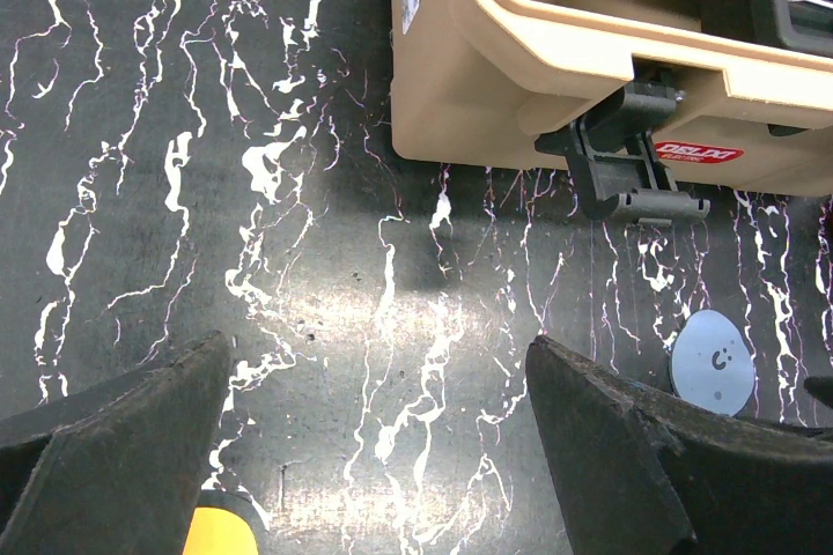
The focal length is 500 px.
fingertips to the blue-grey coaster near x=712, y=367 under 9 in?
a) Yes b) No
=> b
